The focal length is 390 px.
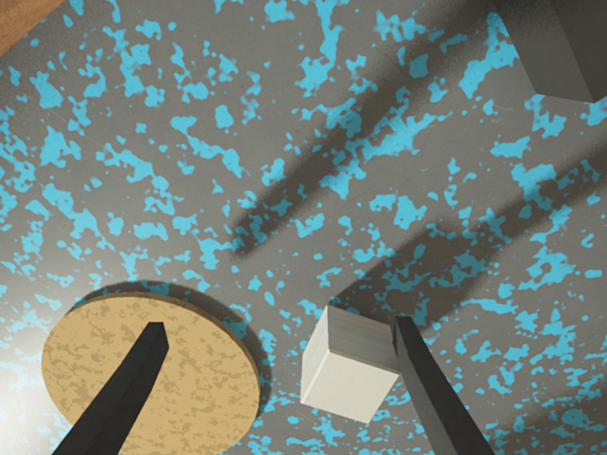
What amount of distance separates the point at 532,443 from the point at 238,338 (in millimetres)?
144

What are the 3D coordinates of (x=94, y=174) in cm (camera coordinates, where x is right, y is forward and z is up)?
(-7.4, 13.5, 1.9)

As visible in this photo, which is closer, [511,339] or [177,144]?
[177,144]

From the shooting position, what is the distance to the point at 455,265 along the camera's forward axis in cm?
14.5

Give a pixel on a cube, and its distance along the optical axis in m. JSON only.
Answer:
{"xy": [349, 365], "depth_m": 0.131}

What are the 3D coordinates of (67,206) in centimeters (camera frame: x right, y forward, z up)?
(-8.6, 14.1, 0.8)

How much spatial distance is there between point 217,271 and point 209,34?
8.2 centimetres

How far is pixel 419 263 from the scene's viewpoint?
14.5cm

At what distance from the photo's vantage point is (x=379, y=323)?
0.154 meters

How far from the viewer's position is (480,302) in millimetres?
151

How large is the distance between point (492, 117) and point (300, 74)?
6.2 centimetres

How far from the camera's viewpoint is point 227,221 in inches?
5.55

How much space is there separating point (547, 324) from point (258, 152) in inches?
5.10

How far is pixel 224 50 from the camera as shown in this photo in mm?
118

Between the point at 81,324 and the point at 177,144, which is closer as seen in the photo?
the point at 177,144

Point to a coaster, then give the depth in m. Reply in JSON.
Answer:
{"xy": [187, 386], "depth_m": 0.168}

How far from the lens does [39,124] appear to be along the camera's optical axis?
12.9 centimetres

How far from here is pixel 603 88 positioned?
94 millimetres

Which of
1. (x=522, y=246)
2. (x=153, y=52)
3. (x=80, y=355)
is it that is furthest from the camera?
(x=80, y=355)
